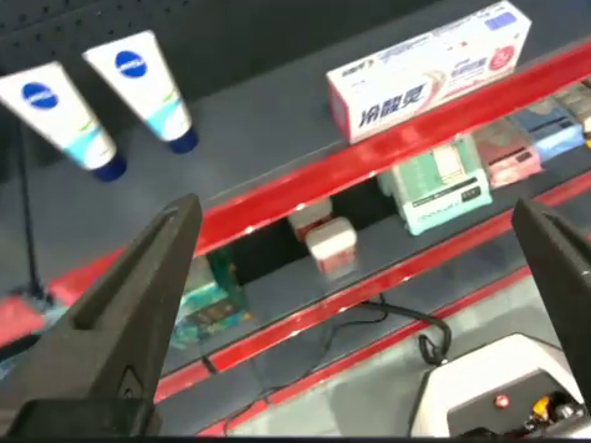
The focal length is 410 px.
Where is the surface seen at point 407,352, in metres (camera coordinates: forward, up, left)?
(1.115, -0.370, -0.318)

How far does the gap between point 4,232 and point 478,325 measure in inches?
44.99

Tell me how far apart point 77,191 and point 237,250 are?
41.8cm

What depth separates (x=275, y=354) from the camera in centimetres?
106.5

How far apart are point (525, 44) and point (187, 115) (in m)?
0.354

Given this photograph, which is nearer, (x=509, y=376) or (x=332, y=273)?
(x=332, y=273)

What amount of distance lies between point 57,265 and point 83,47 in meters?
0.297

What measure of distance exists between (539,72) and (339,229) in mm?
391

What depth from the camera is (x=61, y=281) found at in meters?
0.384

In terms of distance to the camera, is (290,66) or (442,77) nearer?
(442,77)

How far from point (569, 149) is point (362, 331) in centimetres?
64.7

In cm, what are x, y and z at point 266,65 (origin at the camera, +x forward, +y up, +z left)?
(46.8, 17.7, 3.0)

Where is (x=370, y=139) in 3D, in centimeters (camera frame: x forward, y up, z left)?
(39.8, 8.0, -7.5)

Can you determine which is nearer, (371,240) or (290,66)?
(290,66)

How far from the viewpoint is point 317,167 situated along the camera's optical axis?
396 mm

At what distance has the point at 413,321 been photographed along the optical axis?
1.067 meters

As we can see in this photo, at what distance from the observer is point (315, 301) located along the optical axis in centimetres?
73.9

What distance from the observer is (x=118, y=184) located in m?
0.423

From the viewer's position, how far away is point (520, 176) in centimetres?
79.1

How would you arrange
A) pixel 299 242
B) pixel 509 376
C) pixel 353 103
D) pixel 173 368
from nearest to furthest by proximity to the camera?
pixel 353 103 < pixel 173 368 < pixel 299 242 < pixel 509 376

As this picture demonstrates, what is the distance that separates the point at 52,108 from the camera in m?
0.356

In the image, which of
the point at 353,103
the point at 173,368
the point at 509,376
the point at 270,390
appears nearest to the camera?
the point at 353,103

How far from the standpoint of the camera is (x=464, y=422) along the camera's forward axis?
891 mm
